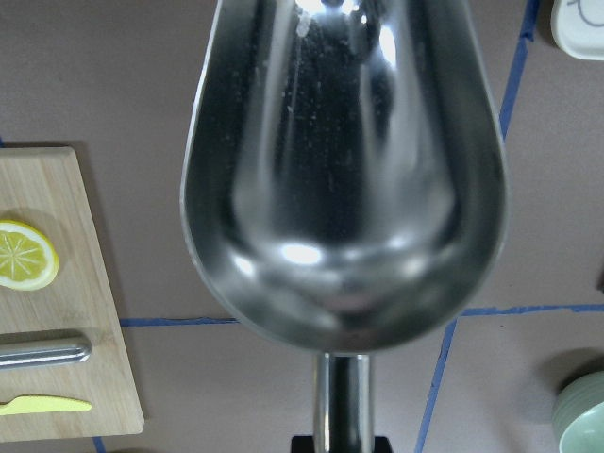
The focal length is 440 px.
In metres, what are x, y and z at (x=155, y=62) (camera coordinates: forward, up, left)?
(0.311, 0.116, 0.105)

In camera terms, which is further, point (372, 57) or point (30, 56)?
point (30, 56)

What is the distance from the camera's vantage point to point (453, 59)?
0.12 metres

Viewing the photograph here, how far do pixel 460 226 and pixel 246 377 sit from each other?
1.369 feet

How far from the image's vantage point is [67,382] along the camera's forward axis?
438mm

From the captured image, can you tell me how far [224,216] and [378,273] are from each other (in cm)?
4.1

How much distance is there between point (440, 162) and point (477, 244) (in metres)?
0.02

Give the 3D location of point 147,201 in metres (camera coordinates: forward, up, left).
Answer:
(0.365, 0.020, 0.130)

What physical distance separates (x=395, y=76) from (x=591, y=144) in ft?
1.11

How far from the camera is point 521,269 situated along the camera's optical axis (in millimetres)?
434

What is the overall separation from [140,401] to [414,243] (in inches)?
18.54

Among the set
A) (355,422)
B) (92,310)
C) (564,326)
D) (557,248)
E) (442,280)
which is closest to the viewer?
(355,422)

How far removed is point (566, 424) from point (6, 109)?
0.62m

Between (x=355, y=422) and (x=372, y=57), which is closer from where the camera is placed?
(x=355, y=422)

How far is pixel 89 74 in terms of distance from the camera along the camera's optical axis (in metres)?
0.31

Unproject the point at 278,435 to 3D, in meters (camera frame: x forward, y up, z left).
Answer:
(0.535, -0.258, 0.030)

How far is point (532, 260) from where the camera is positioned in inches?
16.93

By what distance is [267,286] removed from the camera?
4.12 inches

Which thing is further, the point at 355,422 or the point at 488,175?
the point at 488,175

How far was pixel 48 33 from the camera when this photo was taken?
296mm

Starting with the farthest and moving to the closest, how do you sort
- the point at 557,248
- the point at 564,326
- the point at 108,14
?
the point at 564,326
the point at 557,248
the point at 108,14

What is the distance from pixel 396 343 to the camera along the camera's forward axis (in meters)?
0.10

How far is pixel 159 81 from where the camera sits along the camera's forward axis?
1.042 ft
